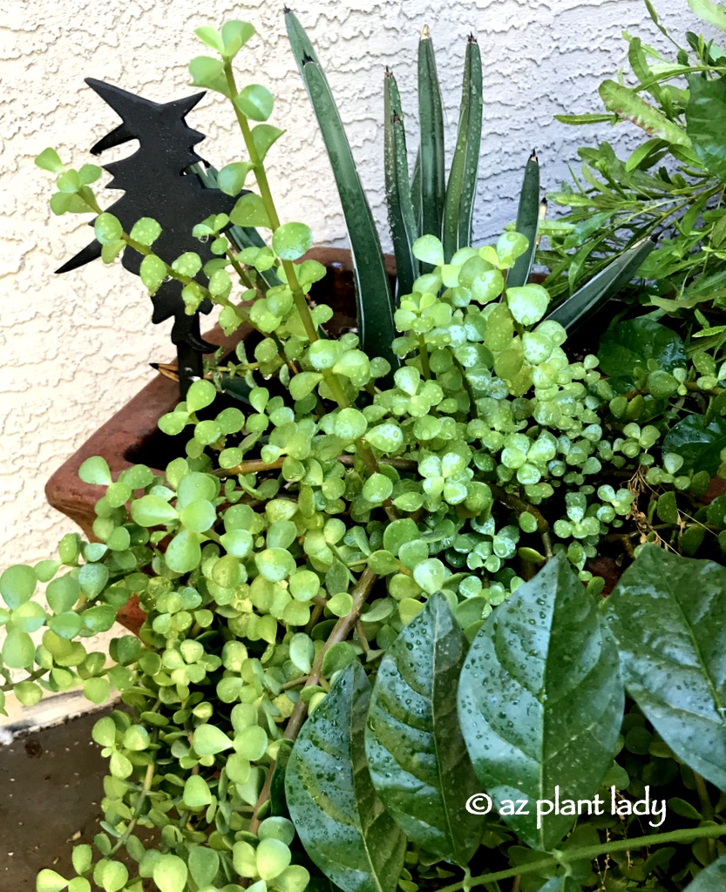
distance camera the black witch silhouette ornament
59.6 cm.
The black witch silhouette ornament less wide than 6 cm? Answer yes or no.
No.
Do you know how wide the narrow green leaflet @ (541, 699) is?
7.6 cm.
